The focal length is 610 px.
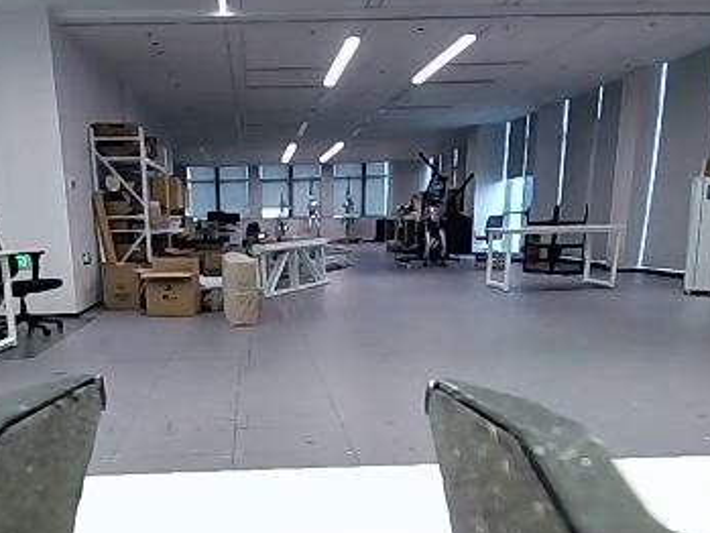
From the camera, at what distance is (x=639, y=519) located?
61mm

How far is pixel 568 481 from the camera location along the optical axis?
65mm

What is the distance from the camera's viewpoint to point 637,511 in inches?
2.44

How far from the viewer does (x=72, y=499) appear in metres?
0.08

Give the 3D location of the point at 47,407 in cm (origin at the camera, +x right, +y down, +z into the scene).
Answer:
(-4.0, 1.8, 7.5)

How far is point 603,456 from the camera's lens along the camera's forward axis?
0.226ft

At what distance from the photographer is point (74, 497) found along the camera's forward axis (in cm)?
8.1

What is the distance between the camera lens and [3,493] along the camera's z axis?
0.06 m

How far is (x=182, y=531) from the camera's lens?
0.35m

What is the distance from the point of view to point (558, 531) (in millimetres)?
60
